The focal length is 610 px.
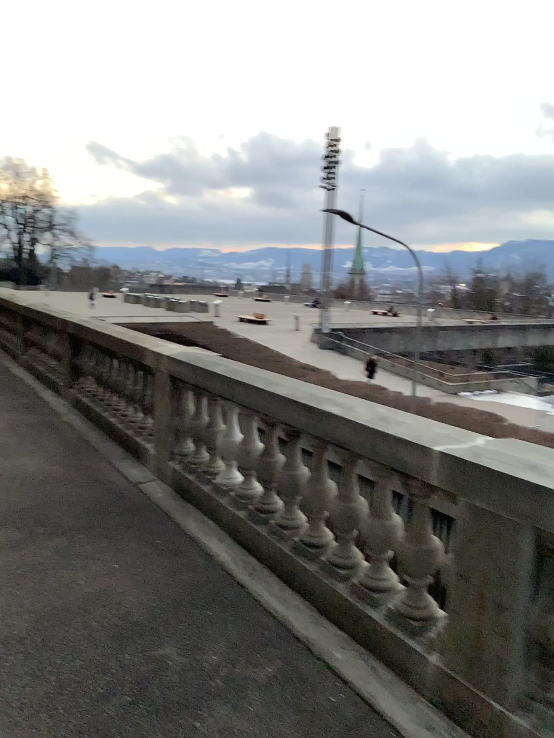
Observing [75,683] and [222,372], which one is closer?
[75,683]

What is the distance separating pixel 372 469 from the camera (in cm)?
291

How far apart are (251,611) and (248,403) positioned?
1.27 meters

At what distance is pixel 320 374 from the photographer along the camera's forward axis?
11.7 feet

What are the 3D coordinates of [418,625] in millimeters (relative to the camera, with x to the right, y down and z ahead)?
(625, 1161, 2693)

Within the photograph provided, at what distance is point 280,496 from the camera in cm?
371

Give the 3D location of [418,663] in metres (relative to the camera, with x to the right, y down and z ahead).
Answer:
(0.60, 1.26, 2.57)

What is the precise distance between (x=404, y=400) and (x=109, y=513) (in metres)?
2.29

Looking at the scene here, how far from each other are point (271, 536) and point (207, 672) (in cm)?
112

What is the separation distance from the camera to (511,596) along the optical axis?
2152 millimetres

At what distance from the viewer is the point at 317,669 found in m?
2.71

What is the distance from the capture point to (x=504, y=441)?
2.46 meters

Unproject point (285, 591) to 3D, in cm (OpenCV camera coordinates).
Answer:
(5, 125, 333)

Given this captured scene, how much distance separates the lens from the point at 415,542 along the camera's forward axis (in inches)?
106

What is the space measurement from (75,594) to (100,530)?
79 cm

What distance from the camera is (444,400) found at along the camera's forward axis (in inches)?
120

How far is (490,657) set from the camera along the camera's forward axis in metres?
2.25

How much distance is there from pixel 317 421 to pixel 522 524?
1.27 metres

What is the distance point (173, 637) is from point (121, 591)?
1.65 feet
